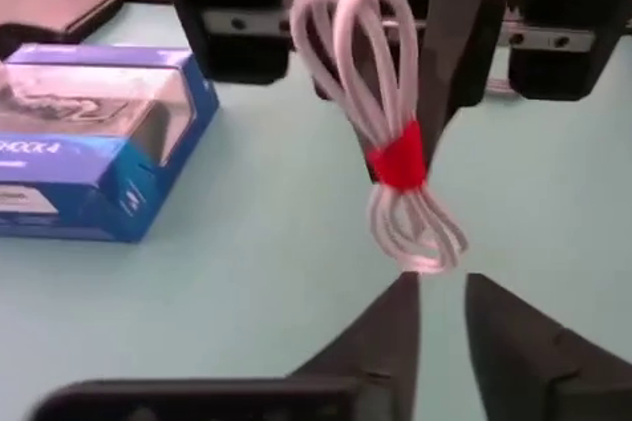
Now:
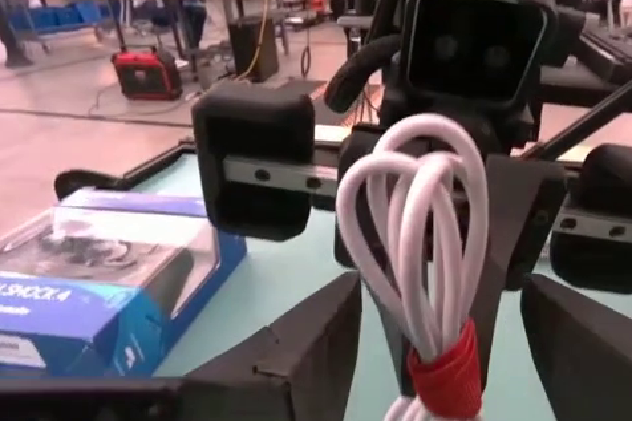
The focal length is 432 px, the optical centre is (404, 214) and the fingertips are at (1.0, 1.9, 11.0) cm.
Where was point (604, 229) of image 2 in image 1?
[549, 40]
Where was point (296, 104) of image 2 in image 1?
out of view
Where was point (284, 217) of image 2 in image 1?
[266, 62]
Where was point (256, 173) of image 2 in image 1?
[233, 22]
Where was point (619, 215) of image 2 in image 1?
[562, 26]
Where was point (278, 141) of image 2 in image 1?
out of view
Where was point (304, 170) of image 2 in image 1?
[275, 15]
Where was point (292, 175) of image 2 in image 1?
[265, 21]
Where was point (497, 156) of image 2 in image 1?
out of view
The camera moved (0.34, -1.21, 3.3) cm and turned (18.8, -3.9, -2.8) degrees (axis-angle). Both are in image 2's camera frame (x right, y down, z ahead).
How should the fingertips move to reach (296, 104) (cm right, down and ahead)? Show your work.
In image 1: out of view, so can't triangulate
Depth ~ 14.1 cm
Right of the camera = (x - centre x) * depth / focal length = (296 - 404) * 14.1 / 432 = -3.5 cm
Down from the camera = (y - centre y) * depth / focal length = (104 - 214) * 14.1 / 432 = -3.6 cm
From the fingertips = (right, down, depth) - fingertips = (-3.5, -3.6, 14.1) - (1.0, 1.9, 11.0) = (-4.5, -5.5, 3.1) cm
Is that point where the fingertips would close? no
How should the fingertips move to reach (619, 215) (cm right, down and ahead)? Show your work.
In image 1: (562, 26)
Lens distortion: small
Without the rotation = (562, 26) rotated by (-18.8, 3.9, 2.8) degrees = (588, 184)
Parallax in x = 588 - 619 = -31 px
Pixels from centre = 588 - 404 = 184 px
Depth = (focal length * move right - pixels from centre * move ahead) / parallax = (432 * 0.34 - 184 * 3.3) / (-31) = (146.88 - 607.2) / (-31) = -460.32 / (-31) = 14.8 cm
Right of the camera = (x - centre x) * depth / focal length = (619 - 404) * 14.8 / 432 = 7.4 cm
Down from the camera = (y - centre y) * depth / focal length = (215 - 214) * 14.8 / 432 = 0.0 cm
From the fingertips = (right, down, depth) - fingertips = (7.4, 0.0, 14.8) - (1.0, 1.9, 11.0) = (6.4, -1.9, 3.8) cm
Is that point where the fingertips would close? no
